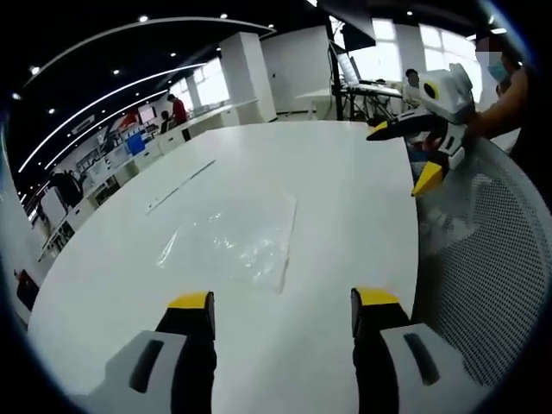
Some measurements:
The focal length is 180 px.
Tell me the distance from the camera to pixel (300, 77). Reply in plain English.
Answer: The scene depth at pixel (300, 77) is 3.91 m.
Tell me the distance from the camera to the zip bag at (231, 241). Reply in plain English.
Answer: The scene depth at the zip bag at (231, 241) is 0.28 m.
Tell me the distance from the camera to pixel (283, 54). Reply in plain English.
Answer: The scene depth at pixel (283, 54) is 3.61 m.
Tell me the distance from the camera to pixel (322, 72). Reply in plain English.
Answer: The scene depth at pixel (322, 72) is 3.57 m.
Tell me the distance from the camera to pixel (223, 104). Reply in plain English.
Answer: The scene depth at pixel (223, 104) is 4.36 m.
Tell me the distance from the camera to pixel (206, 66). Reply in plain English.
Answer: The scene depth at pixel (206, 66) is 4.08 m.
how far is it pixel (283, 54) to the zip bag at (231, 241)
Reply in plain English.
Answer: Going straight from pixel (283, 54) to the zip bag at (231, 241) covers 5.30 m.
